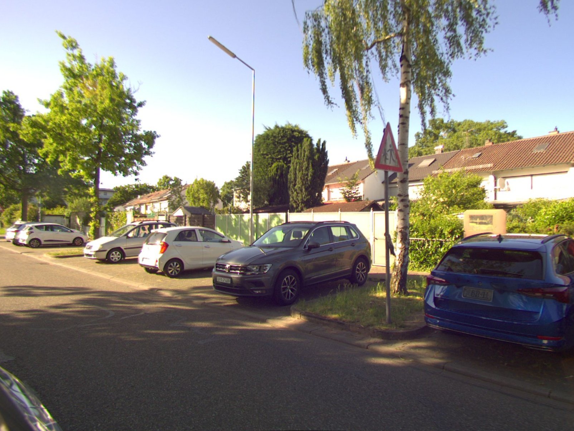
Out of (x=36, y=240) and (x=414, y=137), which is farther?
(x=414, y=137)

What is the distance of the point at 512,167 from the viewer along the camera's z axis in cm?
2435

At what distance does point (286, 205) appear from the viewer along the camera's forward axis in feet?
56.9

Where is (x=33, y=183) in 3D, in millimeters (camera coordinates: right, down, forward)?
(-20756, -2544, 30399)

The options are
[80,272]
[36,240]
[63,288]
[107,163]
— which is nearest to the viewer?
[63,288]

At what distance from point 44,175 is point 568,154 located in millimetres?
39124

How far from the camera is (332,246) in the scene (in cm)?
800

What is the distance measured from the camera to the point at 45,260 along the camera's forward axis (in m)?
16.7

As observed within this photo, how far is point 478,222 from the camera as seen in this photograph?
32.3ft

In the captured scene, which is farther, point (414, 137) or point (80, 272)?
point (414, 137)

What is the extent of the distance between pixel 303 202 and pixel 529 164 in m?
17.8

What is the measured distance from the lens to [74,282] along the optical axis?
9.92 m

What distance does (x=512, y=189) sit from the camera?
25.0m

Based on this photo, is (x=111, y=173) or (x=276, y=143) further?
(x=276, y=143)

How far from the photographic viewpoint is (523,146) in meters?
26.8

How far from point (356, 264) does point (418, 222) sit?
3886 mm

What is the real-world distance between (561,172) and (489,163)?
4.72 m

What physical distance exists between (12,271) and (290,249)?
1007cm

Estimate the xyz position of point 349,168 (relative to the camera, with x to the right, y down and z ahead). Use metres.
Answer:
(6.75, -4.88, 37.88)

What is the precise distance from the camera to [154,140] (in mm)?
19565

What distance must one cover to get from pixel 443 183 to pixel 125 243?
18.7 m

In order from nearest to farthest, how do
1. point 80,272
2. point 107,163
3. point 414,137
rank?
point 80,272 → point 107,163 → point 414,137

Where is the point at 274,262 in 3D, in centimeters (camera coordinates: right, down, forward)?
(-22, 86, 683)
